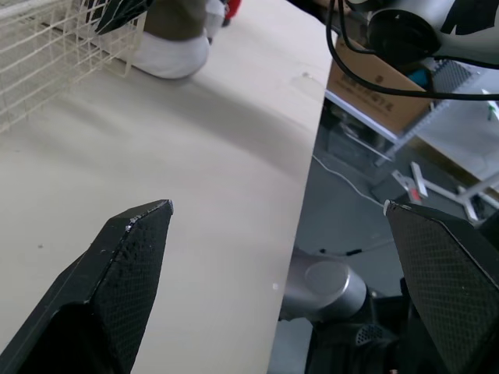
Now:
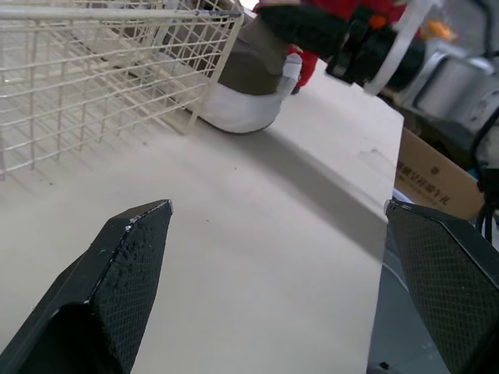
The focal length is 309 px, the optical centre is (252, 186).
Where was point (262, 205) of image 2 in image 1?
[201, 140]
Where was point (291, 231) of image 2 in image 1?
[228, 159]
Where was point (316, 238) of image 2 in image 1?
[249, 161]
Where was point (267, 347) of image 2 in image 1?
[213, 245]
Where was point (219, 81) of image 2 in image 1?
[145, 30]
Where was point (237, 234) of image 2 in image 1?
[182, 167]
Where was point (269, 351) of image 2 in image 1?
[215, 247]
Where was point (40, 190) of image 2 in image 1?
[8, 156]
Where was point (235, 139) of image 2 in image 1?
[171, 84]
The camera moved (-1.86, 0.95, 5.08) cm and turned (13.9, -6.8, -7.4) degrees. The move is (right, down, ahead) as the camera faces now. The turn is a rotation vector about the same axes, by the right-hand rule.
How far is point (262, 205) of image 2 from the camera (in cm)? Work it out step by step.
Match in image 1: (201, 140)
Lens distortion: small
With the camera's turn undone = (201, 140) rotated by (-13.9, 6.8, 7.4) degrees = (240, 212)
Disparity in x = 240 - 262 = -22 px
Pixels from centre = 240 - 252 = -12 px
Depth = (focal length * move right - pixels from centre * move ahead) / disparity = (309 * (-1.86) - (-12) * 5.08) / (-22) = (-574.74 - (-60.96)) / (-22) = -513.78 / (-22) = 23.4 cm
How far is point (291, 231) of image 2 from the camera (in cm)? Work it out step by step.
Match in image 1: (228, 159)
Lens distortion: small
With the camera's turn undone = (228, 159) rotated by (-13.9, 6.8, 7.4) degrees = (264, 234)
Disparity in x = 264 - 291 = -27 px
Pixels from centre = 264 - 252 = 12 px
Depth = (focal length * move right - pixels from centre * move ahead) / disparity = (309 * (-1.86) - 12 * 5.08) / (-27) = (-574.74 - 60.96) / (-27) = -635.7 / (-27) = 23.5 cm
